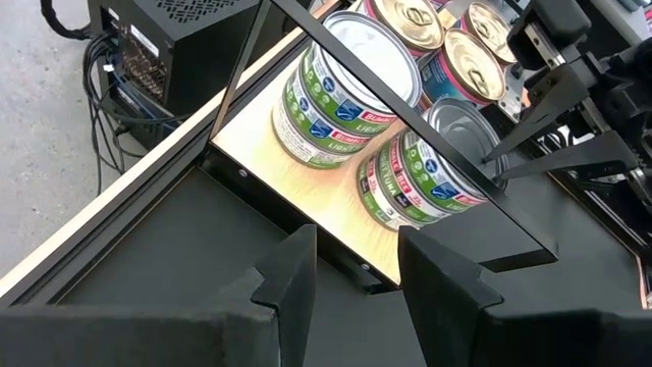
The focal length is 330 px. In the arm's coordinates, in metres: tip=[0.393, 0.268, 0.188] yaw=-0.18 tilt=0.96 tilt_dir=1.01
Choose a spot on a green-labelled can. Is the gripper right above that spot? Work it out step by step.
Green-labelled can: at (333, 139)
Where the gripper would land: (230, 319)
Gap right in the image ≈ 0.037 m
Gap up in the image ≈ 0.115 m
Image right, in the arm's axes = (cos(yaw), sin(yaw)) = (cos(-0.18), sin(-0.18)) = (0.984, -0.179)
Image up, in the arm's axes = (-sin(yaw), cos(yaw)) = (0.179, 0.984)
Move = gap right × image right + gap up × image up = 0.037 × (0.984, -0.179) + 0.115 × (0.179, 0.984) = (0.057, 0.107) m
Goal = tip + move = (0.393, 0.268) + (0.057, 0.107) = (0.450, 0.375) m
Length of the move = √(0.057² + 0.107²) = 0.121 m
Lined up (within 0.02 m)? 0.121 ≥ 0.02, so no
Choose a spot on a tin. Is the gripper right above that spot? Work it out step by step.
Tin: at (463, 75)
Where the gripper would land: (230, 319)
Gap right in the image ≈ 0.154 m
Gap up in the image ≈ 0.206 m
Image right, in the arm's axes = (cos(yaw), sin(yaw)) = (cos(-0.18), sin(-0.18)) = (0.984, -0.179)
Image up, in the arm's axes = (-sin(yaw), cos(yaw)) = (0.179, 0.984)
Move = gap right × image right + gap up × image up = 0.154 × (0.984, -0.179) + 0.206 × (0.179, 0.984) = (0.188, 0.175) m
Goal = tip + move = (0.393, 0.268) + (0.188, 0.175) = (0.581, 0.443) m
Length of the move = √(0.188² + 0.175²) = 0.257 m
Lined up (within 0.02 m)? 0.257 ≥ 0.02, so no
